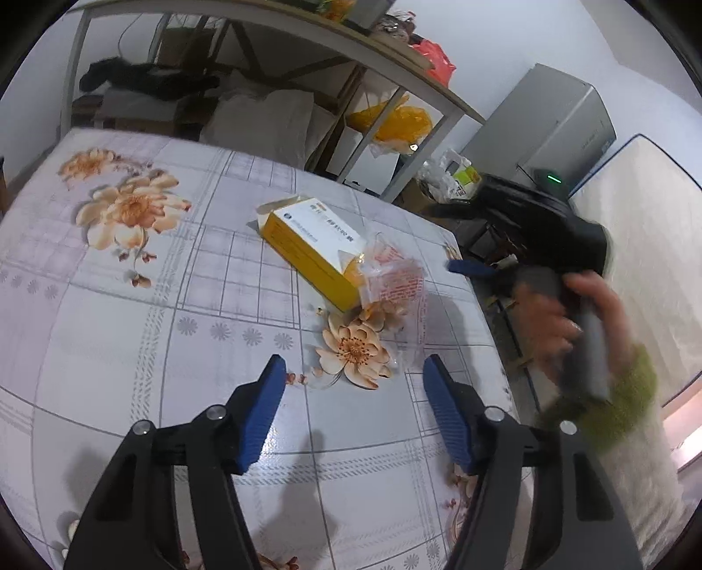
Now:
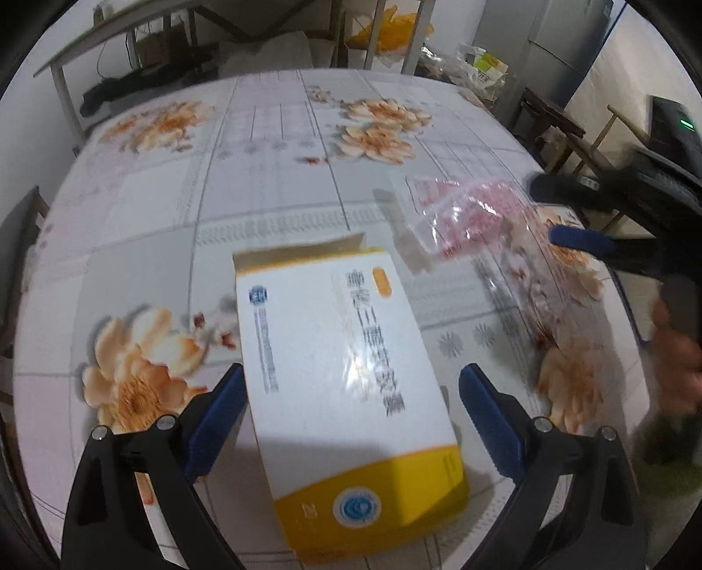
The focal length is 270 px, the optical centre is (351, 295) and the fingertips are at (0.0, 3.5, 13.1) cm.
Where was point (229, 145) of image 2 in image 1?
[194, 307]
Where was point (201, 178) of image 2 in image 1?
[159, 360]
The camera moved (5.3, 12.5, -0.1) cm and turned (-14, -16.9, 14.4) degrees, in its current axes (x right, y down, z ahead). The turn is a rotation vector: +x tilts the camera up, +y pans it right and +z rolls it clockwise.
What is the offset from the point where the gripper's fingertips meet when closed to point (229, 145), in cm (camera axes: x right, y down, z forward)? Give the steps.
In image 1: (194, 307)
Lens distortion: too large to triangulate
Depth by eye ≈ 20.5 cm
Right of the camera ≈ -11.4 cm
Down from the camera ≈ -14.1 cm
From the fingertips = (right, down, depth) - fingertips = (-11.4, -14.1, 20.5) - (0.0, 3.5, 13.1) = (-11.4, -17.6, 7.4) cm
Between the fingers? no
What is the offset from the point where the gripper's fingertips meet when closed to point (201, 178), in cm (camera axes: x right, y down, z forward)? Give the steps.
In image 1: (159, 360)
Lens distortion: too large to triangulate
Depth by eye ≈ 18.0 cm
Right of the camera ≈ -12.3 cm
Down from the camera ≈ -9.6 cm
From the fingertips = (right, down, depth) - fingertips = (-12.3, -9.6, 18.0) - (0.0, 3.5, 13.1) = (-12.3, -13.1, 4.9) cm
Between the fingers? no
